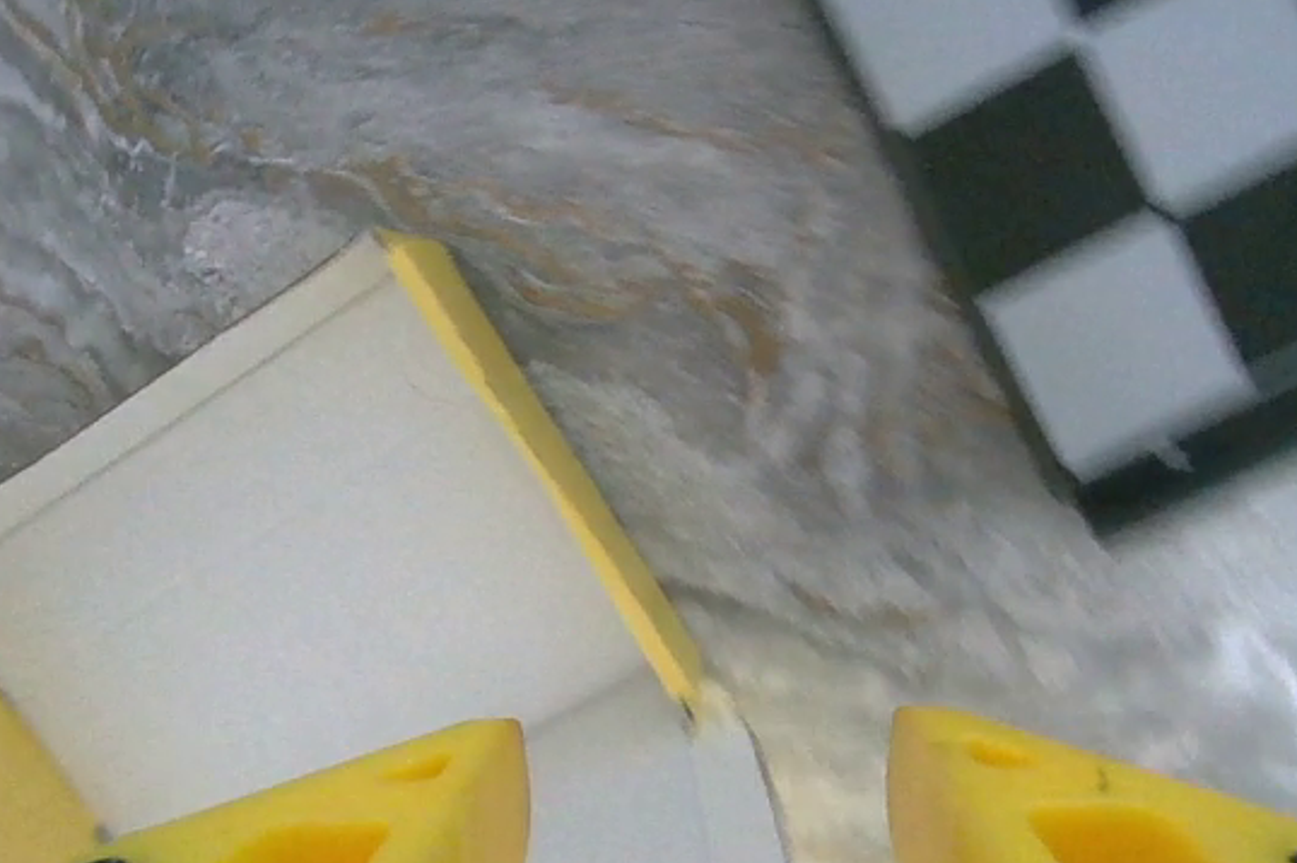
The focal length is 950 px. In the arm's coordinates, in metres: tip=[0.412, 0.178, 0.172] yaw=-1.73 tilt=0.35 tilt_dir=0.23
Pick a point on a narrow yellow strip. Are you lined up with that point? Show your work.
Narrow yellow strip: at (425, 271)
Where the gripper would land: (786, 467)
Error right in the picture: about -0.083 m
Error up in the picture: about 0.052 m
Picture right, in the arm's axes = (cos(yaw), sin(yaw)) = (cos(-1.73), sin(-1.73)) = (-0.159, -0.987)
Picture up, in the arm's axes = (-sin(yaw), cos(yaw)) = (0.987, -0.159)
Move = error right * picture right + error up * picture up = -0.083 * (-0.159, -0.987) + 0.052 * (0.987, -0.159) = (0.065, 0.074) m
Goal = tip + move = (0.412, 0.178) + (0.065, 0.074) = (0.477, 0.252) m
Distance to move = sqrt(0.065^2 + 0.074^2) = 0.098 m
Lined up (within 0.02 m)? 0.098 >= 0.02, so no
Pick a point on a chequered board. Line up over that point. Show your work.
Chequered board: at (1155, 54)
Where the gripper would land: (786, 467)
Error right in the picture: about 0.076 m
Error up in the picture: about 0.091 m
Picture right, in the arm's axes = (cos(yaw), sin(yaw)) = (cos(-1.73), sin(-1.73)) = (-0.159, -0.987)
Picture up, in the arm's axes = (-sin(yaw), cos(yaw)) = (0.987, -0.159)
Move = error right * picture right + error up * picture up = 0.076 * (-0.159, -0.987) + 0.091 * (0.987, -0.159) = (0.078, -0.089) m
Goal = tip + move = (0.412, 0.178) + (0.078, -0.089) = (0.490, 0.089) m
Distance to move = sqrt(0.078^2 + (-0.089)^2) = 0.118 m
Lined up before moving (within 0.02 m)? 0.118 >= 0.02, so no
